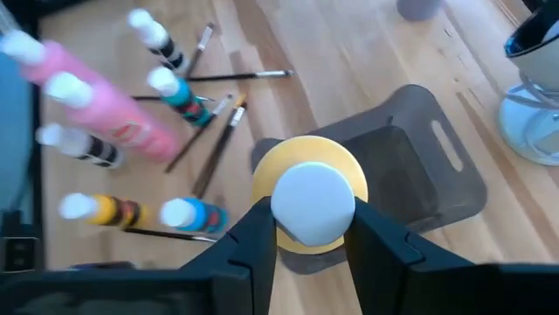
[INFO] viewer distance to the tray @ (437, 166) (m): 0.32
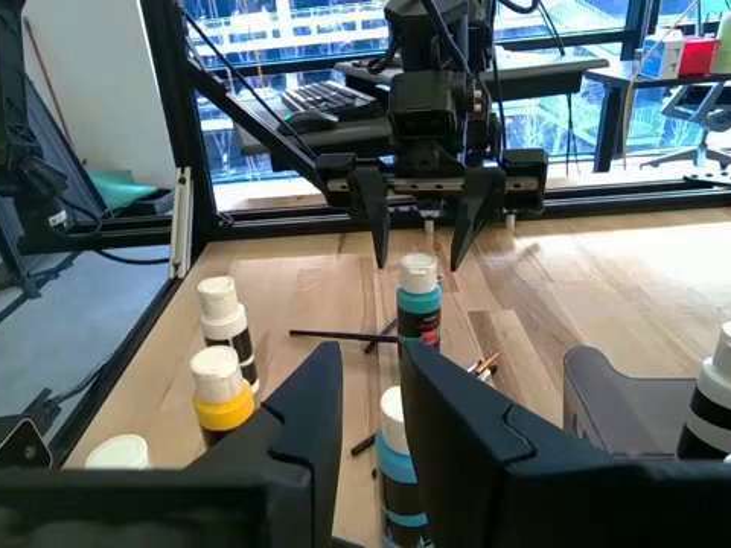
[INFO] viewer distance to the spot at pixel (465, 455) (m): 0.07
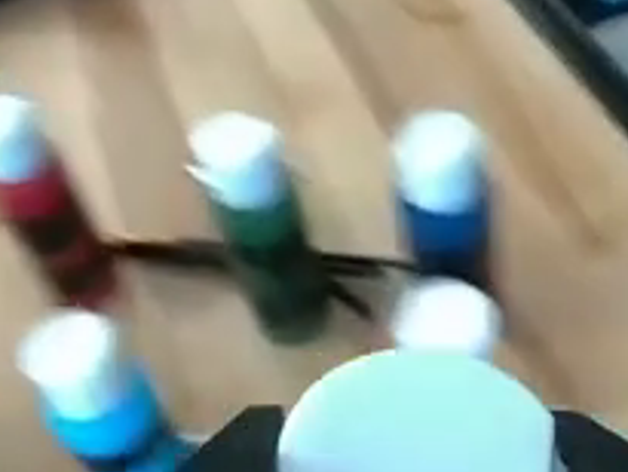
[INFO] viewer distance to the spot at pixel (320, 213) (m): 0.45
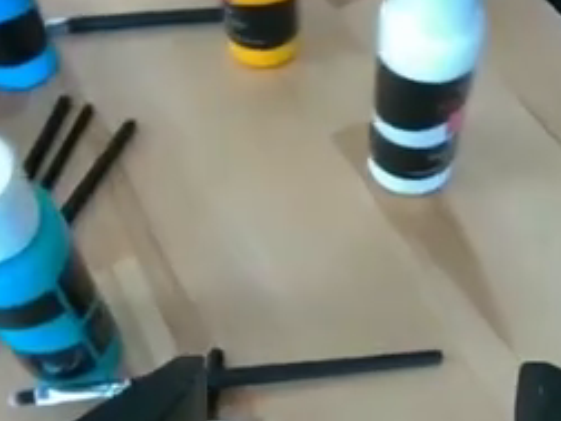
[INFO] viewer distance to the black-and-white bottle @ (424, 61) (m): 0.23
